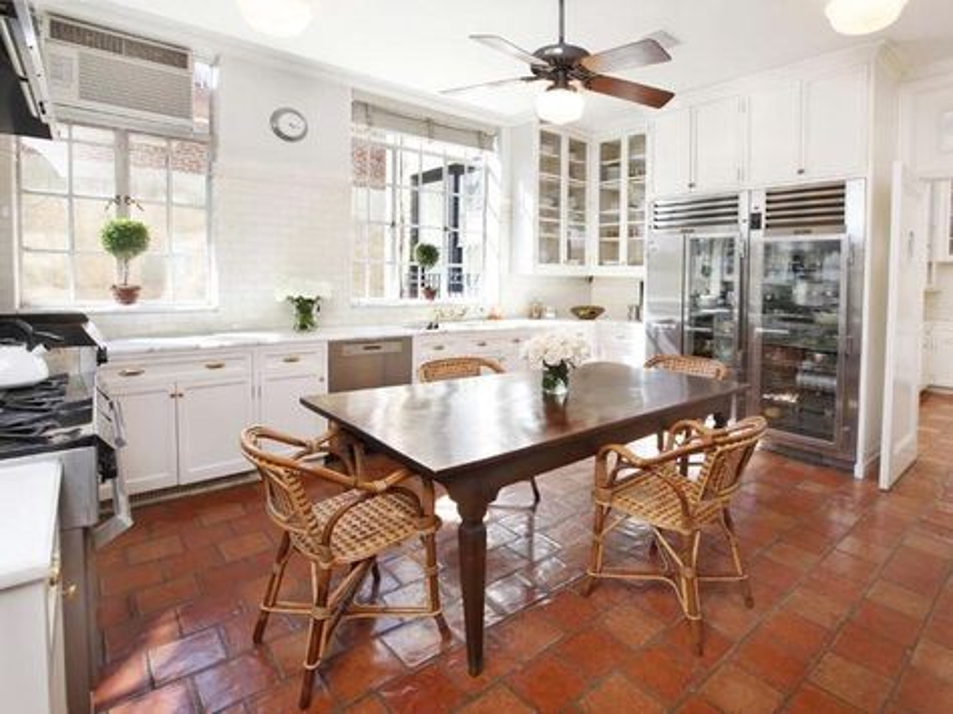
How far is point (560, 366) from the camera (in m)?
2.650
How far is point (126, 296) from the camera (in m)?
3.617
